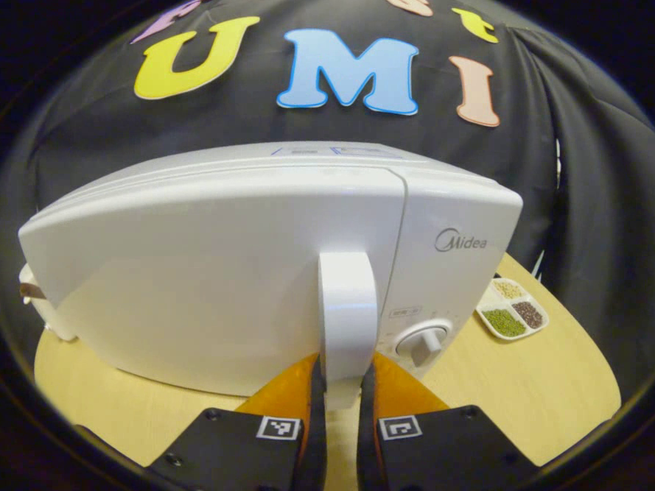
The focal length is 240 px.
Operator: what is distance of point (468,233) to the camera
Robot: Roughly 100 mm.
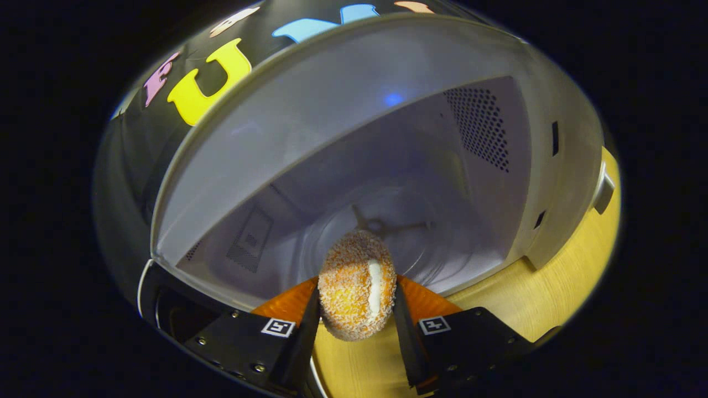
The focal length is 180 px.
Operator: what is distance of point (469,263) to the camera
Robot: Roughly 148 mm.
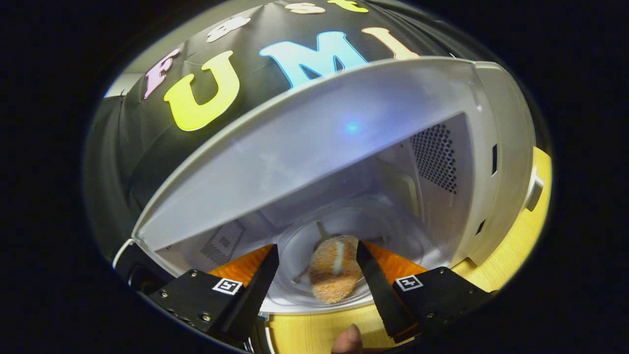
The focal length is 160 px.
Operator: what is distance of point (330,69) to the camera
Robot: Roughly 363 mm.
